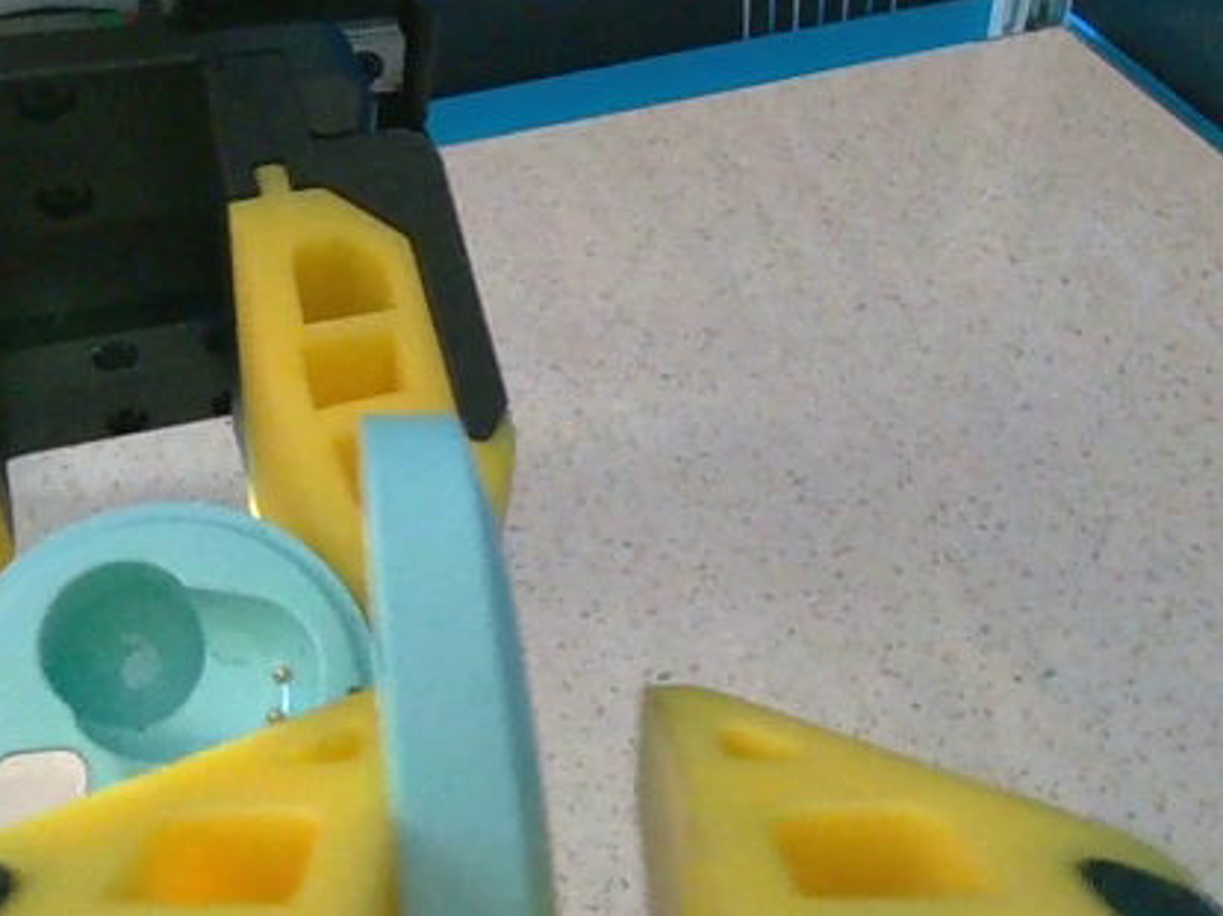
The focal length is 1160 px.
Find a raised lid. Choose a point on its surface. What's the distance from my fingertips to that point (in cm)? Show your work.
Where the fingertips would meet: pixel (537, 743), depth ≈ 9.3 cm
Raised lid: pixel (458, 773), depth ≈ 7.1 cm
Ahead = object depth - fingertip depth = 7.1 - 9.3 = -2.2 cm
Right of the fingertips ≈ -0.5 cm
Down from the fingertips ≈ -0.6 cm
Total distance = √(ahead² + right² + down²) = √((-2.2)² + (-0.5)² + (-0.6)²) = 2.3 cm
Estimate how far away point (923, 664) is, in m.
0.434
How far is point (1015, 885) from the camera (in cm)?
6.0
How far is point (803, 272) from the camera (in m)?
0.611
